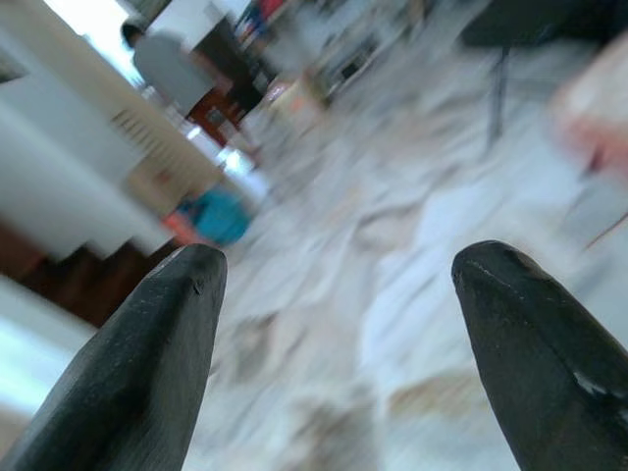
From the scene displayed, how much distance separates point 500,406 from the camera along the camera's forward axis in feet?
0.271

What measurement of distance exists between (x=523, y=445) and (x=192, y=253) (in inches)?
3.00

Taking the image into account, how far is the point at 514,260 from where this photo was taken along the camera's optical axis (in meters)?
0.086

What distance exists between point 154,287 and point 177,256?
15 millimetres

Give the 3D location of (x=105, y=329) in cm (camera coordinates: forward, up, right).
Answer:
(6.5, -1.5, -3.5)

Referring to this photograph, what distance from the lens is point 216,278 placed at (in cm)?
9.0

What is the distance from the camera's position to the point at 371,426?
957 millimetres

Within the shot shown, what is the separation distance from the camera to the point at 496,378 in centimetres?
8.4

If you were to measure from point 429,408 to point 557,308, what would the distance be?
0.935m

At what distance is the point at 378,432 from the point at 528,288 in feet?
3.212

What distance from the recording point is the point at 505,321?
7.6cm

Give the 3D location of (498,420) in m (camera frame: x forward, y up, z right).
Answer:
(0.084, -0.040, 0.038)

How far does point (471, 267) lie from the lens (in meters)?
0.091

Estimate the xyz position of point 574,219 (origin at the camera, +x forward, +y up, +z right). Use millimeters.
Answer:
(966, 38, 625)

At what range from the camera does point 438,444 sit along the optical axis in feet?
2.762

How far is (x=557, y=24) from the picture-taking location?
34.03 inches
